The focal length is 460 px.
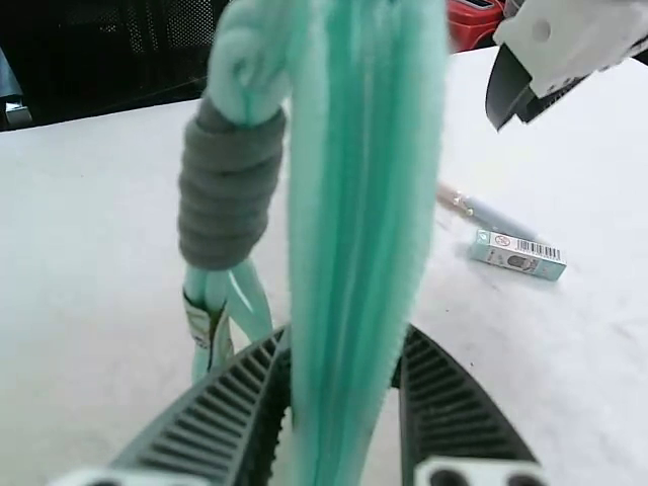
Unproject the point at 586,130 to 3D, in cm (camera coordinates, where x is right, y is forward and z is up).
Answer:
(24.9, 43.9, 11.1)

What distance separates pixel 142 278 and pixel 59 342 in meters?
0.057

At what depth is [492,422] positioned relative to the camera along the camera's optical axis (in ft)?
0.291

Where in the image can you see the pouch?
(365, 203)

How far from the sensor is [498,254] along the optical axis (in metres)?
0.314

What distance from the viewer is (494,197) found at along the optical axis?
0.368 metres

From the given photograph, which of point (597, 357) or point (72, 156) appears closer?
point (597, 357)

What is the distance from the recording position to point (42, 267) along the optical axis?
296 mm

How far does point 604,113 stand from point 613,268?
22.1 cm

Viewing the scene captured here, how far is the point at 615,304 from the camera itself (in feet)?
0.968

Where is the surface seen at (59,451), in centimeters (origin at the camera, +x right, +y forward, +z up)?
(-12.7, 21.8, -9.8)

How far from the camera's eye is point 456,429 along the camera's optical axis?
0.088 meters

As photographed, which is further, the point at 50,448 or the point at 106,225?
the point at 106,225

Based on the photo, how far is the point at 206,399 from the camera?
94 millimetres

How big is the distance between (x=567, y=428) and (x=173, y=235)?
262mm

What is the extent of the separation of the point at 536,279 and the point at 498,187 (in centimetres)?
9.8

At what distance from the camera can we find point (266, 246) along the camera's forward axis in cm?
30.8

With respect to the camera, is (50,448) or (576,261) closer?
(50,448)
